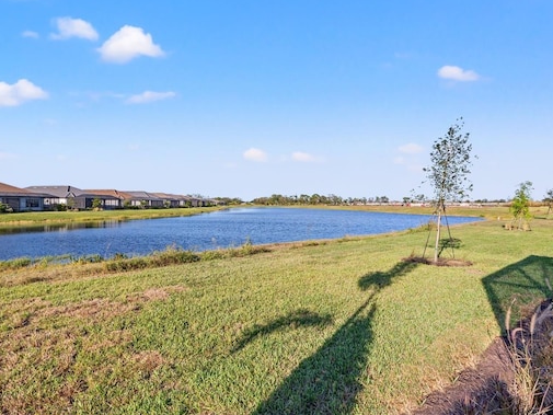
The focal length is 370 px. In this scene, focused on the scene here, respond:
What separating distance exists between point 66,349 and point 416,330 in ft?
16.0

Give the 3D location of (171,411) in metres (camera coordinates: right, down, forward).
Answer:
(-0.96, 1.86, 3.36)

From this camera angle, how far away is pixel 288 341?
511 cm

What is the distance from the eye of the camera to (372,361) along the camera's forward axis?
4.46 meters

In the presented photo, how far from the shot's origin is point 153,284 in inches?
337

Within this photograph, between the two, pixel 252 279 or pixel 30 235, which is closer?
pixel 252 279

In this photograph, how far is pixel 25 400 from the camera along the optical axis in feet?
11.4

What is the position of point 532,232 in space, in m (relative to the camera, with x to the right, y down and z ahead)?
(16.41, 1.64, 24.02)

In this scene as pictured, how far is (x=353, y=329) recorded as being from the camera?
5.64 meters

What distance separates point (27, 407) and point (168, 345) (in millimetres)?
1751

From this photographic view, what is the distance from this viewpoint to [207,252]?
15.5 m

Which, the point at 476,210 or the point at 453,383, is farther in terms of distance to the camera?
the point at 476,210

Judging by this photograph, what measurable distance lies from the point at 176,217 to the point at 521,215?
4683cm

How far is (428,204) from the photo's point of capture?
1364 centimetres

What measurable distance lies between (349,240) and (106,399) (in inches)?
771

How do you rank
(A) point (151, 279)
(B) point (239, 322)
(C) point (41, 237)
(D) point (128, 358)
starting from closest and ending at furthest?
(D) point (128, 358) → (B) point (239, 322) → (A) point (151, 279) → (C) point (41, 237)

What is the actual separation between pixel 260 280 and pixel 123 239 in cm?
1978

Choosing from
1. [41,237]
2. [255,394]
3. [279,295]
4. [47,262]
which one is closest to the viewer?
[255,394]

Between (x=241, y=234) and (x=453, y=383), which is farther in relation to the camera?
(x=241, y=234)

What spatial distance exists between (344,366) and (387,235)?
73.7 feet

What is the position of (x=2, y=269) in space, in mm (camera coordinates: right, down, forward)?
(-9827, 2254, 13179)

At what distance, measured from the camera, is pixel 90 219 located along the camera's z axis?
153 feet

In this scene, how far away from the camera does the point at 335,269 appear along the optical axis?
10.7 metres
